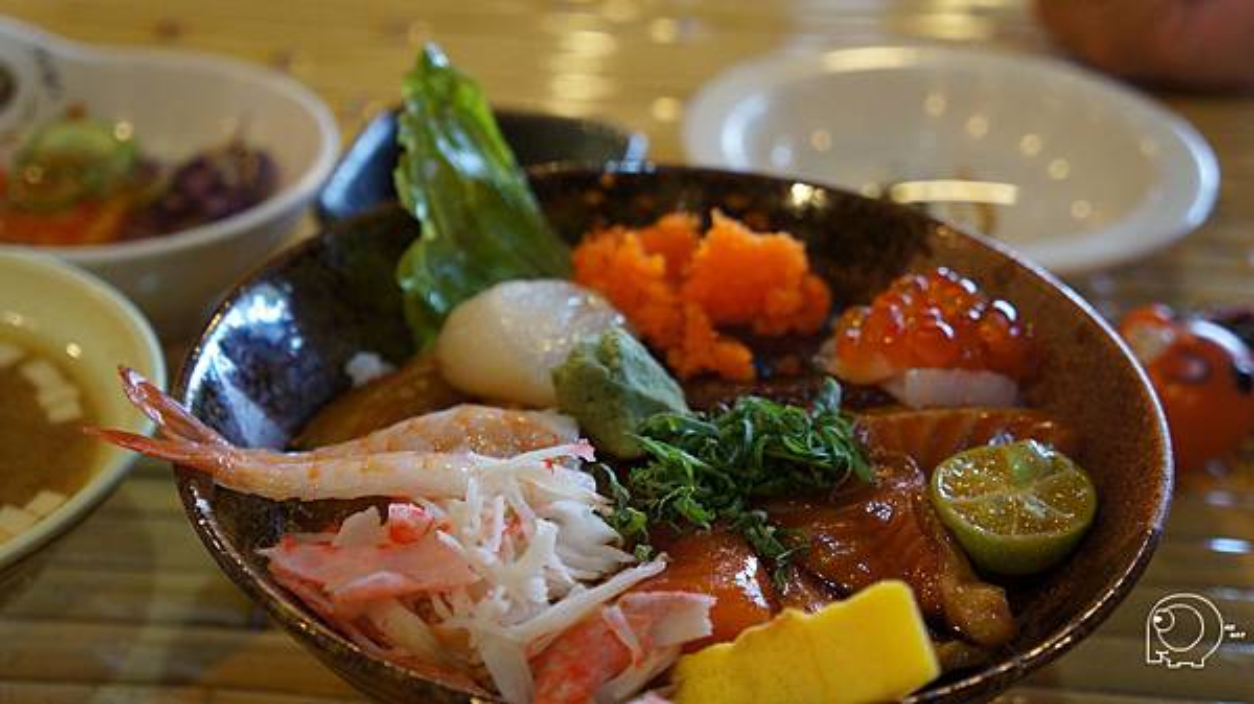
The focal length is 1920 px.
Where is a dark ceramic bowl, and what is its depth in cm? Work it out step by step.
Position in the image: (517, 130)
Edge pixels: (329, 180), (642, 134)
Apparent span = √((642 - 329)² + (180 - 134)²) = 316 px
True span ≈ 8.3 cm
Distance = focal length × true span / apparent span = 1920 × 8.3 / 316 = 50.4 cm
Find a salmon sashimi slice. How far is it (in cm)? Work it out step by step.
Position in the image: (897, 550)
Edge pixels: (780, 502), (1014, 625)
Apparent span = √((1014 - 780)² + (625 - 502)²) = 264 px
True span ≈ 4.9 cm
Distance = focal length × true span / apparent span = 1920 × 4.9 / 264 = 35.6 cm
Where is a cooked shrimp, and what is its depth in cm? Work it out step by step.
Position in the image: (350, 462)
Edge pixels: (95, 433), (575, 454)
Apparent span = √((575 - 95)² + (454 - 433)²) = 480 px
True span ≈ 8.8 cm
Distance = focal length × true span / apparent span = 1920 × 8.8 / 480 = 35.2 cm
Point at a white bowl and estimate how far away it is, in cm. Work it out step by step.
Position in the image: (968, 134)
Edge pixels: (701, 92), (1215, 189)
Apparent span = √((1215 - 701)² + (189 - 92)²) = 523 px
True span ≈ 15.6 cm
Distance = focal length × true span / apparent span = 1920 × 15.6 / 523 = 57.3 cm
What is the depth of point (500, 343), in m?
0.40
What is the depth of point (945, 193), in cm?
55.8
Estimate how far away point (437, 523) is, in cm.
33.2
